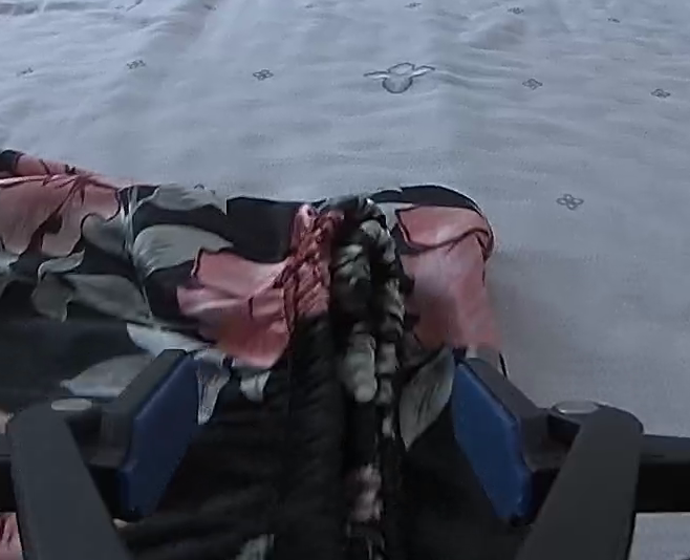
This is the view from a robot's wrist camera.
Input: Compute the depth of the spot at pixel (374, 268) in camera coordinates. No need to be exact. Answer in a sentence.
Output: The distance between the lens and the spot at pixel (374, 268) is 10 in.
Input: Of the spot at pixel (392, 245) and the spot at pixel (253, 536), which is a longer way from the camera? Answer in a sentence.
Output: Of the two, the spot at pixel (392, 245) and the spot at pixel (253, 536), the farther is the spot at pixel (392, 245).
Input: Between the spot at pixel (253, 536) and the spot at pixel (147, 155), how far is it? No need to be exact. Answer in a sentence.
Output: The vector from the spot at pixel (147, 155) to the spot at pixel (253, 536) has a length of 10 in.
Input: Would the spot at pixel (147, 155) be farther from the viewpoint than the spot at pixel (563, 446)? (yes/no)
Output: Yes
Input: Which is closest to the camera between the spot at pixel (483, 322) and the spot at pixel (58, 136)? Answer in a sentence.
Output: Between the spot at pixel (483, 322) and the spot at pixel (58, 136), the one more in the foreground is the spot at pixel (483, 322).
Input: Between the spot at pixel (374, 268) and the spot at pixel (58, 136), what's the distance? No need to be exact. Answer in a sentence.
Output: The real-world distance between the spot at pixel (374, 268) and the spot at pixel (58, 136) is approximately 10 in.
